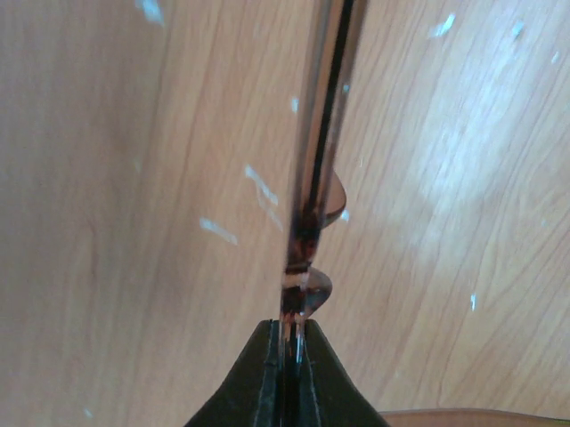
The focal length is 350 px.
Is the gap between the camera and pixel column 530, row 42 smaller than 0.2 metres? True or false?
true

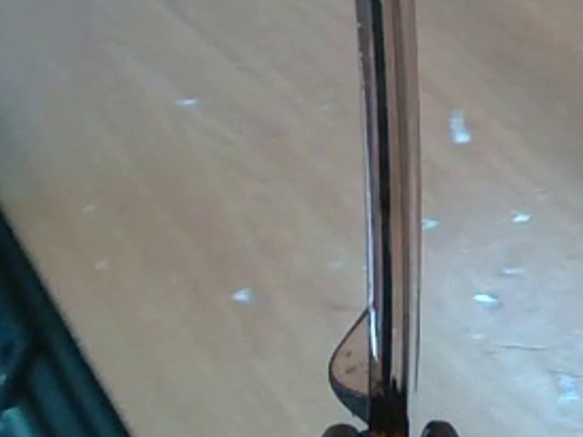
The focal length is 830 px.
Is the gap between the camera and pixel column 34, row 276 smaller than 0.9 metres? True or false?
true

